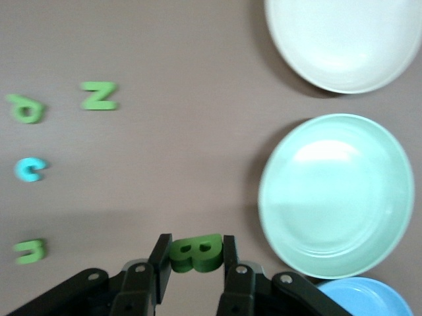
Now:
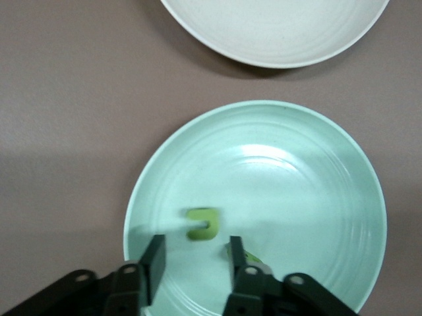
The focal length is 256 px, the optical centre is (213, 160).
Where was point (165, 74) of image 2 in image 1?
[274, 95]
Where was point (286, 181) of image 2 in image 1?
[348, 164]
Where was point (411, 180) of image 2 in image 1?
out of view
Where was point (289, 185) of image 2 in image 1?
[349, 167]
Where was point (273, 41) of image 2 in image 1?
[341, 74]
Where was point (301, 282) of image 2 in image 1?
on the gripper
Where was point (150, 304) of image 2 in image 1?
on the gripper
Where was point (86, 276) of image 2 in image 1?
on the gripper
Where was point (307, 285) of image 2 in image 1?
on the gripper
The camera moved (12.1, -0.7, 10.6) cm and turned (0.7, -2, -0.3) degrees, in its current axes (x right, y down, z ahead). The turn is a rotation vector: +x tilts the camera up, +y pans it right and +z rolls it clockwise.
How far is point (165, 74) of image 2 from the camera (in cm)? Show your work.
Same point in image 1: (274, 95)
Lens distortion: small
With the camera's turn undone = (274, 95) rotated by (-0.7, 2, 0.3) degrees = (284, 98)
Shift in x = 284 - 165 = 119 px
Pixels from centre = 284 - 213 = 71 px
Depth = (focal length * move right - pixels from centre * move ahead) / shift = (256 * 12.1 - 71 * 10.6) / 119 = (3097.6 - 752.6) / 119 = 2345 / 119 = 19.7 cm
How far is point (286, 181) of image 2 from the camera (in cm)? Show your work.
Same point in image 1: (348, 164)
Lens distortion: small
With the camera's turn undone = (348, 164) rotated by (-0.7, 2, 0.3) degrees = (360, 168)
Shift in x = 360 - 286 = 74 px
Pixels from centre = 360 - 213 = 147 px
Depth = (focal length * move right - pixels from centre * move ahead) / shift = (256 * 12.1 - 147 * 10.6) / 74 = (3097.6 - 1558.2) / 74 = 1539.4 / 74 = 20.8 cm
